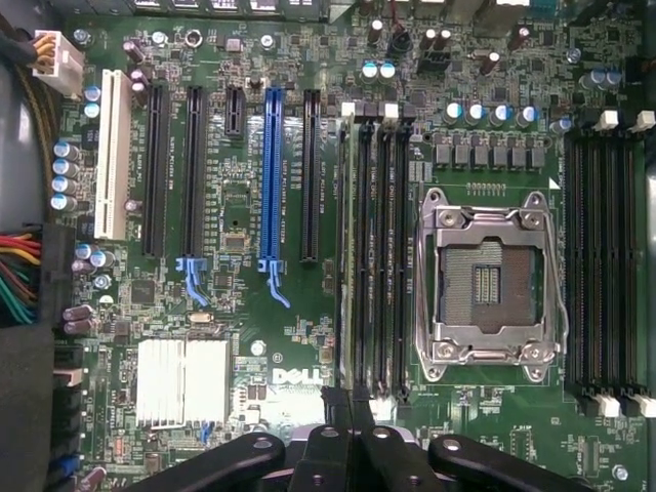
camera to the ram at (x=349, y=257) distance pls
21.7 centimeters
what depth is the spot at pixel (x=211, y=426) at
21.1 centimeters
In this picture, how far from the camera is the socket at (x=487, y=282)?
21.7 centimeters
Tell me the distance between the camera and the spot at pixel (x=342, y=60).
22.3 centimeters
What is the distance between the camera and the spot at pixel (x=119, y=363)?
21.2 centimeters
